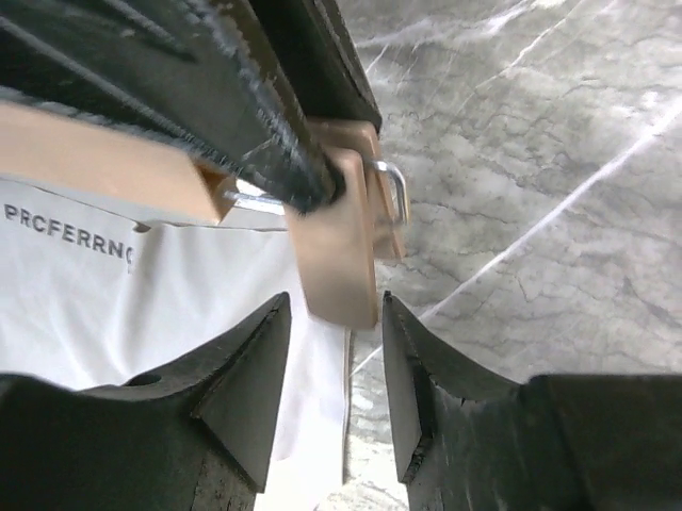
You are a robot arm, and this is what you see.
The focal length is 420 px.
Camera distance of pixel (496, 211), in metres? From the viewpoint of this photo, pixel (496, 211) is 0.147 m away.
Give the depth of pixel (620, 294) relative to the camera. (in metres) In camera coordinates, pixel (620, 294) has a depth of 0.146 m.
how far away is pixel (533, 47) from the camera in this shot
(in metres) The camera depth at pixel (533, 47) is 0.130 m.
